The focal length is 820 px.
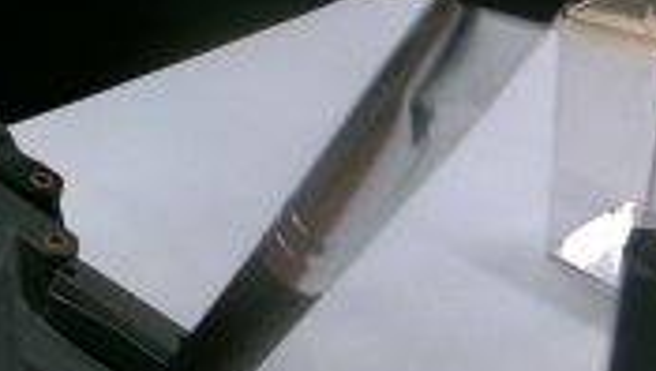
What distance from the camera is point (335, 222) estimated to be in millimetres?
104

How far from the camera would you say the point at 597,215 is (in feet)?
0.995

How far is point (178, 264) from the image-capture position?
34.9 cm

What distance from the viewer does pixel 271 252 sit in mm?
111

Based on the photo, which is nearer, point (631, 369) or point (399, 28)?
point (631, 369)

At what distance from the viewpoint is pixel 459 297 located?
0.317 metres

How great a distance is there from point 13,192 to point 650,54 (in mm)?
193

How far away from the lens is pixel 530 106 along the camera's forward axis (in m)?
0.445

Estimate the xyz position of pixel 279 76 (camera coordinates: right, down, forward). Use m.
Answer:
(-0.031, -0.067, 0.508)

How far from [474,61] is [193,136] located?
369 millimetres

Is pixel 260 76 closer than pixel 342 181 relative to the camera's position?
No

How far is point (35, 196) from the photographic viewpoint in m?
0.173

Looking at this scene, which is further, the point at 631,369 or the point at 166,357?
the point at 166,357

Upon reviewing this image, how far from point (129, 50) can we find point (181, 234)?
1.711 feet

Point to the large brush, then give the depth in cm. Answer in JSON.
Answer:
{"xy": [384, 148], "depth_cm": 9.8}

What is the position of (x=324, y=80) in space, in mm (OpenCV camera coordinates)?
(-4, -63, 498)

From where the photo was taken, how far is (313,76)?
1.652ft

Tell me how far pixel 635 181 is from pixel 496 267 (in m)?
0.067
